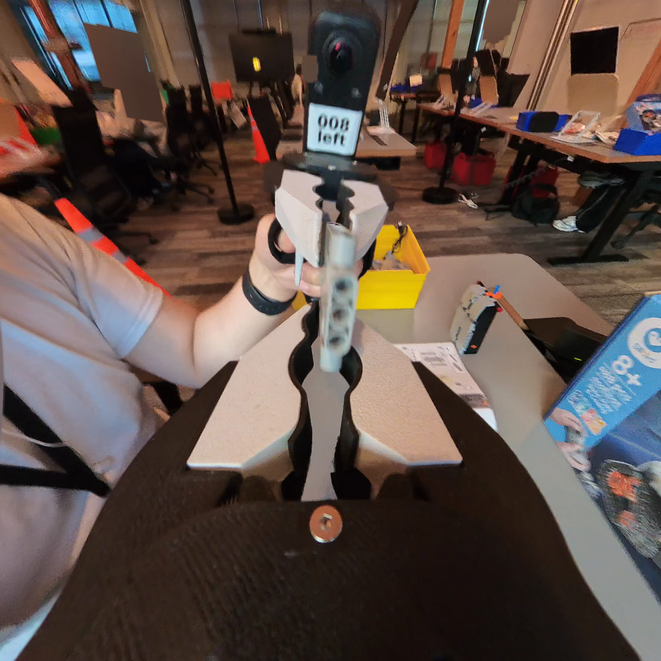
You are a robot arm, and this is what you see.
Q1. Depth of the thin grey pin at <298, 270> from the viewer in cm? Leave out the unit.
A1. 16.9

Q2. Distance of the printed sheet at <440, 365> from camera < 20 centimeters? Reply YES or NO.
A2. NO

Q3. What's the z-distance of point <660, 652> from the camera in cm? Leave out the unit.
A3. 24.0

